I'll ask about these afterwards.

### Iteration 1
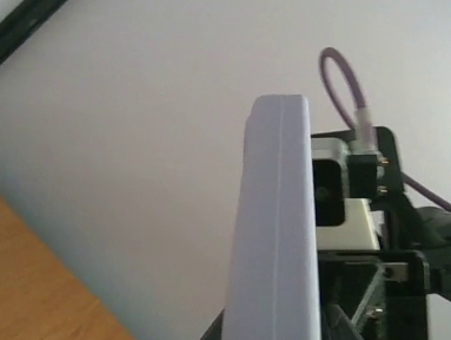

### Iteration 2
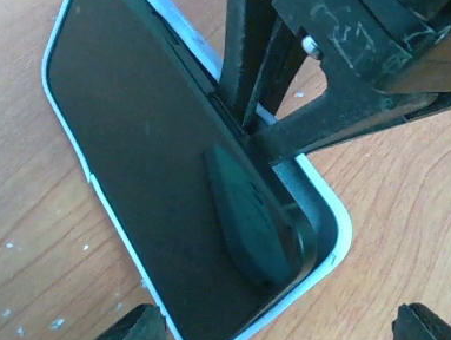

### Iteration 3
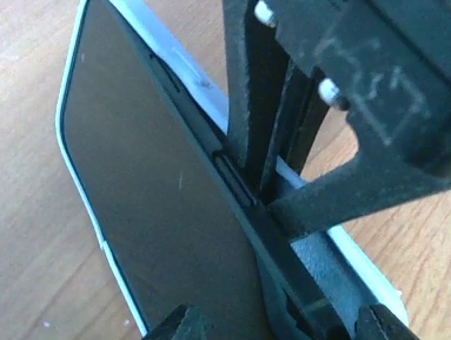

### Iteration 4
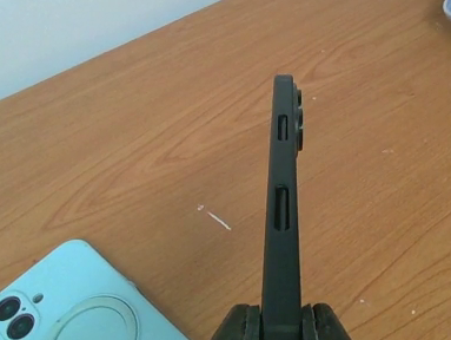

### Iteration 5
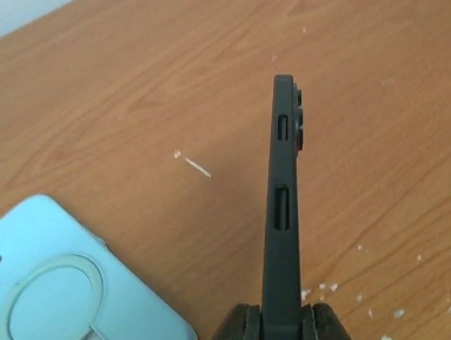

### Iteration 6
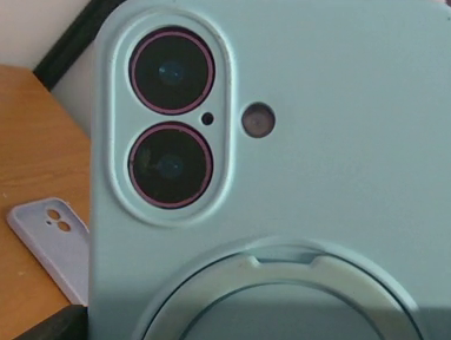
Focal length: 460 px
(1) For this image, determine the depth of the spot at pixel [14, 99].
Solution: The spot at pixel [14, 99] sits about 64.0 cm away.
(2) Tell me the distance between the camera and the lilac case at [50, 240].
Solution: Maybe 49.3 cm.
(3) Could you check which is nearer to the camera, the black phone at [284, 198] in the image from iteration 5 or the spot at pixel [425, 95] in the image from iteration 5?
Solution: That would be the black phone at [284, 198] in the image from iteration 5.
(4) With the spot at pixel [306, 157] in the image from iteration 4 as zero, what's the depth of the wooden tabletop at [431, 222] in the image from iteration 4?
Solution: Around -6.1 cm, I think.
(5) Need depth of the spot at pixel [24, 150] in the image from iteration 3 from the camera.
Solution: The spot at pixel [24, 150] in the image from iteration 3 sits about 20.9 cm away.
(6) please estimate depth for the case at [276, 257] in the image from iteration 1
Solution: 7.2 cm or so.
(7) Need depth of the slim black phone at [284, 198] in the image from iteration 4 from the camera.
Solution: I'd say 10.9 cm.
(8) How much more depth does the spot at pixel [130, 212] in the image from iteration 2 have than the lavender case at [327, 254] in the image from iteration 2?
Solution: Approximately 5.0 cm.
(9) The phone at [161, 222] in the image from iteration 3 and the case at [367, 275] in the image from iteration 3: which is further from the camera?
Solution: The phone is more distant.
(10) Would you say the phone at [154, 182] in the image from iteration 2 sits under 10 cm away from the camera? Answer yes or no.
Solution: no
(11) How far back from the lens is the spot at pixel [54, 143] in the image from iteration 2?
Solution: The depth is 21.1 cm.
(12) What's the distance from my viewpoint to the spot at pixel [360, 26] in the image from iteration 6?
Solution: Close to 8.0 cm.
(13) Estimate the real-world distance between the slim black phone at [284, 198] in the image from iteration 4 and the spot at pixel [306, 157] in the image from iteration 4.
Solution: It's about 23.9 cm.
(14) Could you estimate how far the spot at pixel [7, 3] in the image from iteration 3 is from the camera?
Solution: The camera is 25.6 cm from the spot at pixel [7, 3] in the image from iteration 3.
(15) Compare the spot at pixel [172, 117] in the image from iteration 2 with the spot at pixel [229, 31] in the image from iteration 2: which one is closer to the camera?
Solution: Closer: the spot at pixel [229, 31] in the image from iteration 2
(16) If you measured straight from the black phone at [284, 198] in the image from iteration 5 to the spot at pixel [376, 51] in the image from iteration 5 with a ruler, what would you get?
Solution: That's roughly 23.3 cm.
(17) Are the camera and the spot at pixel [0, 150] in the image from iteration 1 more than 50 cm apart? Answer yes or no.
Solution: yes
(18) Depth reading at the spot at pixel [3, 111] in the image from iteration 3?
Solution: I'd estimate 22.1 cm.
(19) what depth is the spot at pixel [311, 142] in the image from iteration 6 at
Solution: About 7.9 cm from the camera.
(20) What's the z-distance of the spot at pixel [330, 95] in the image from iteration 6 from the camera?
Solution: Approximately 8.0 cm.
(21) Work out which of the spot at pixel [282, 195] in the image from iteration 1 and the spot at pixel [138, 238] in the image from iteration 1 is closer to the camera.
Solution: It's the spot at pixel [282, 195] in the image from iteration 1.
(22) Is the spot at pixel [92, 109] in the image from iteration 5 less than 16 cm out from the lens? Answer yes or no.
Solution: no
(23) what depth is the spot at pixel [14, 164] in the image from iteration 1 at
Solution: 71.5 cm or so.
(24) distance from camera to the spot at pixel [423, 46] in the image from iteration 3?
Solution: Roughly 3.9 cm from the viewpoint.
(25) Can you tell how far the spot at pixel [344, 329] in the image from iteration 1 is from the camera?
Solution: The depth is 7.7 cm.
